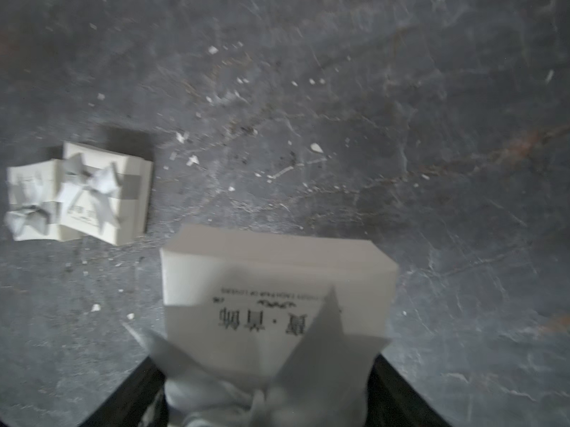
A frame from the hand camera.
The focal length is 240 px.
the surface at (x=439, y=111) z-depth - 16.2 cm.
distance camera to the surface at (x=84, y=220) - 20.1 cm.
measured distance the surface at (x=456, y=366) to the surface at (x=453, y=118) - 15.1 cm.
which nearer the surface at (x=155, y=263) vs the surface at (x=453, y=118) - The surface at (x=453, y=118).
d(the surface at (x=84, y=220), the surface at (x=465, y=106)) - 30.2 cm.
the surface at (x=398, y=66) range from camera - 16.6 cm.
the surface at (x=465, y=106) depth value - 15.8 cm.
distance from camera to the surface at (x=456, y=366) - 16.5 cm.
